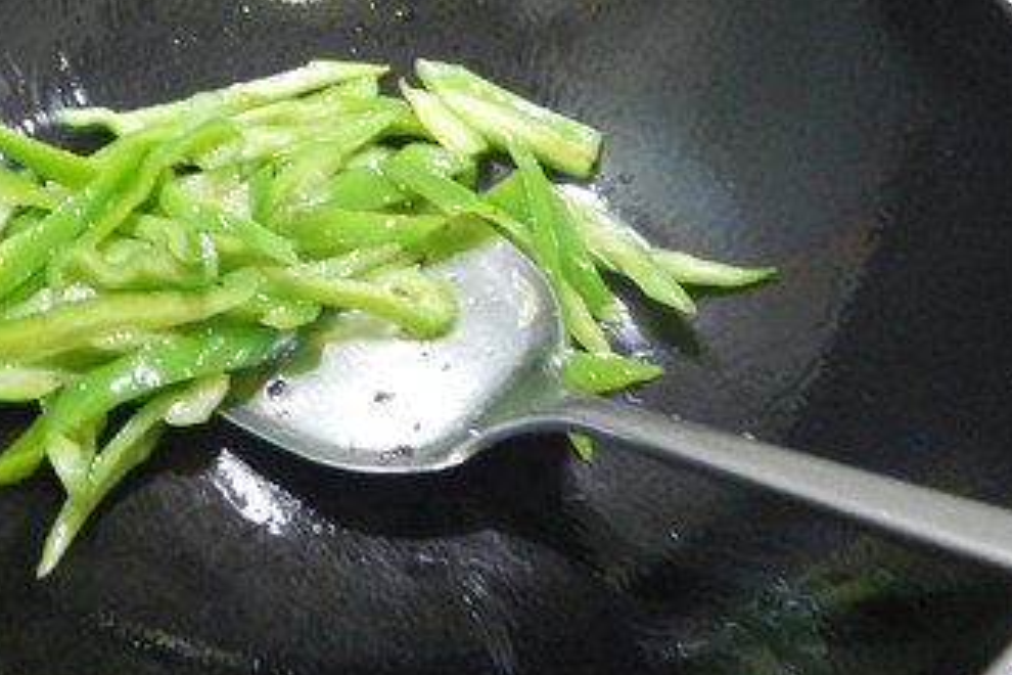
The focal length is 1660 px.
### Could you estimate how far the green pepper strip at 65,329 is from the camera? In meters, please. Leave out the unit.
0.326

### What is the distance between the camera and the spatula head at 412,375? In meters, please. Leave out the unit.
0.337

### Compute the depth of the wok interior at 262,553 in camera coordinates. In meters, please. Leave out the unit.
0.323

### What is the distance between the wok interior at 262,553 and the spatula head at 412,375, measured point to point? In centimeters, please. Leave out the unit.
4.7

